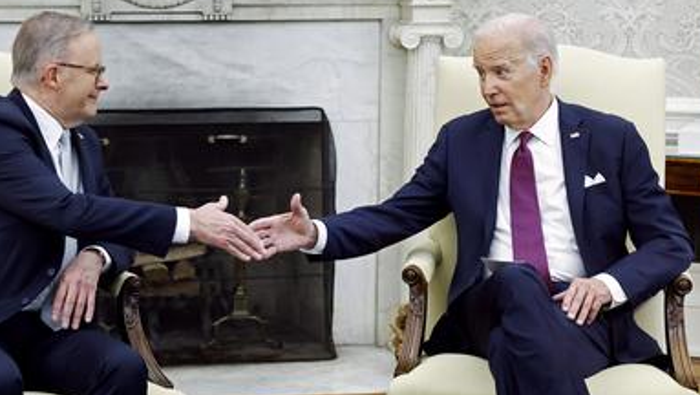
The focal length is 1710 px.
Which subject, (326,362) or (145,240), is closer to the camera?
(145,240)

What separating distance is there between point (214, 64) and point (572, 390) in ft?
9.41

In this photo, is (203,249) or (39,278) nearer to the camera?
(39,278)

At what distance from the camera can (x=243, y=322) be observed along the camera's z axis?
21.1 ft

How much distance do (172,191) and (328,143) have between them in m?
0.60

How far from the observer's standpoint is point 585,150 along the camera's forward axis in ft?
14.0

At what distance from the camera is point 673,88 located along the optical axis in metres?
6.52

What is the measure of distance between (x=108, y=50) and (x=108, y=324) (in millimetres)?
1018

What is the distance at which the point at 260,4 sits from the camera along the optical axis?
20.7 feet

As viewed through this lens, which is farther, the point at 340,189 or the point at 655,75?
the point at 340,189

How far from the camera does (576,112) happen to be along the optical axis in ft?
14.3

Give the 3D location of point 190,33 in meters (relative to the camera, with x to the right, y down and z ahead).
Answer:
(-0.59, -0.60, 6.27)

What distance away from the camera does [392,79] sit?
6445 mm

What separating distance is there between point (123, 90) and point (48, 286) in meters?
2.37

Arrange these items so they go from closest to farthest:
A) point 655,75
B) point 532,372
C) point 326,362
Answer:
1. point 532,372
2. point 655,75
3. point 326,362

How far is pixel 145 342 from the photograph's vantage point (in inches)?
161

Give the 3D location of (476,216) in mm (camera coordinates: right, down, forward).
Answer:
(315, 48, 4274)

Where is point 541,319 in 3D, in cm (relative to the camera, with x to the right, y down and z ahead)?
(44, 28, 389)

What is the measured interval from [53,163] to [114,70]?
2.25 m

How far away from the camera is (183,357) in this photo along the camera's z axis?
6265 mm

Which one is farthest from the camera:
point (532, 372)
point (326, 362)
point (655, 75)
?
point (326, 362)

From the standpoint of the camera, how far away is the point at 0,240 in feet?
12.8

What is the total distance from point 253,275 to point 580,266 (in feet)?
7.82
